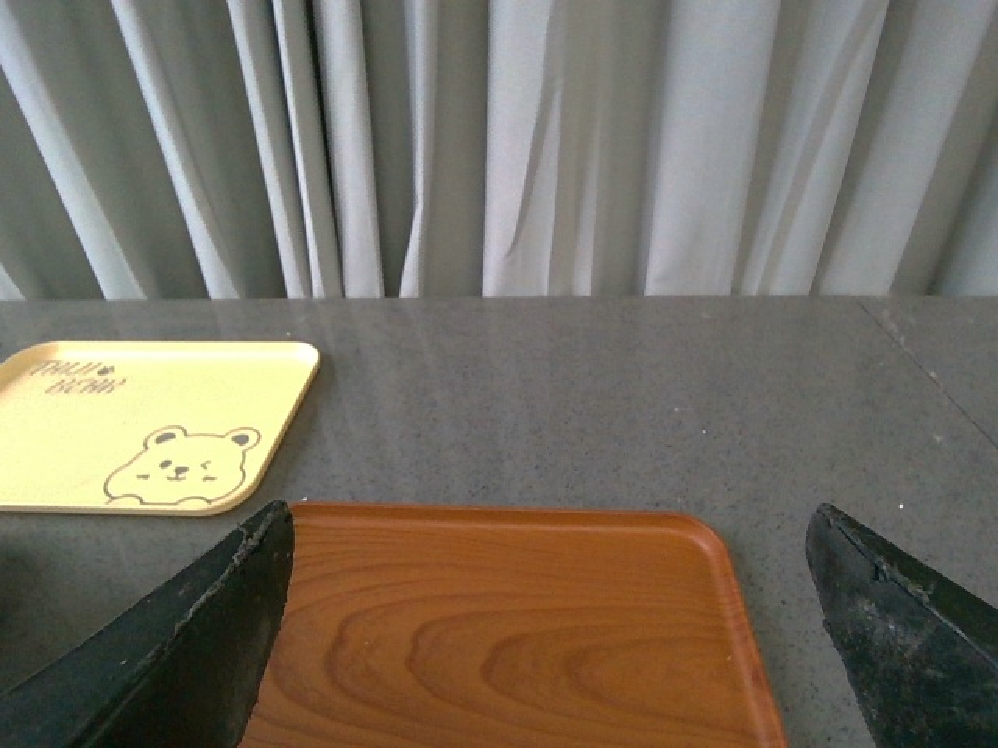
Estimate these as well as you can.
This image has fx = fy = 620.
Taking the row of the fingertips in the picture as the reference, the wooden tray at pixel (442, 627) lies below it.
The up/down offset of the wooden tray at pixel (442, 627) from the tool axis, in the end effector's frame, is 23 cm down.
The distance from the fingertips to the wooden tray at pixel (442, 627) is 28 cm.
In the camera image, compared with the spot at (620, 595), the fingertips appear higher.
